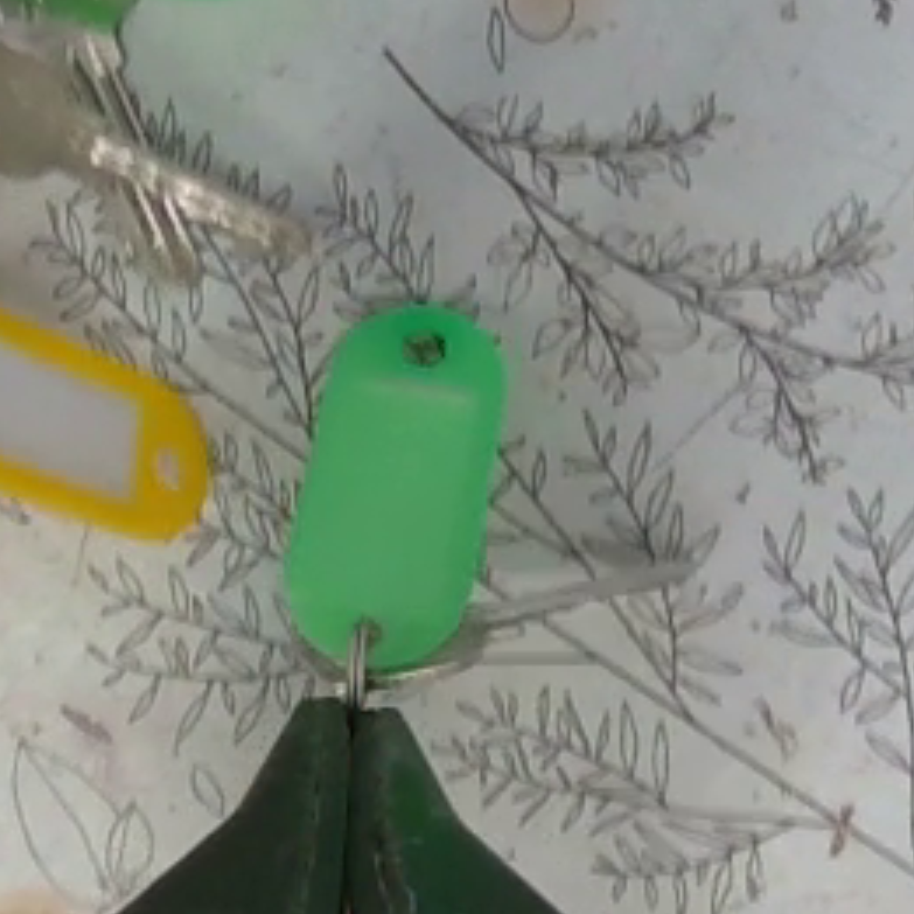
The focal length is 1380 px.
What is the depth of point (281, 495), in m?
0.181
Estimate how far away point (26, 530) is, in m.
0.184
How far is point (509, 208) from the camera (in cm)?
17.4
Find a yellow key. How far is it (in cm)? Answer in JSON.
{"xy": [1, 404], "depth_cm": 15.7}
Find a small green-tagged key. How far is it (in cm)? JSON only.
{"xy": [390, 527], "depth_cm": 15.8}
